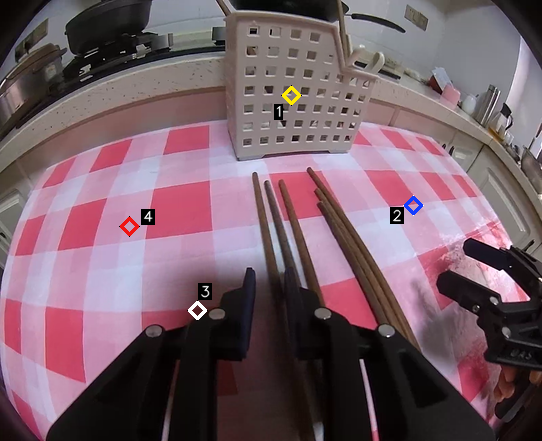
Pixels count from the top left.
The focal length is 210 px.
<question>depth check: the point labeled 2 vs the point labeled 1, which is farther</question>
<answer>point labeled 2</answer>
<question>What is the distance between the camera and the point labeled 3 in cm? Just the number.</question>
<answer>11.8</answer>
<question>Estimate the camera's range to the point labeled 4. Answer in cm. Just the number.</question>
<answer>14.9</answer>
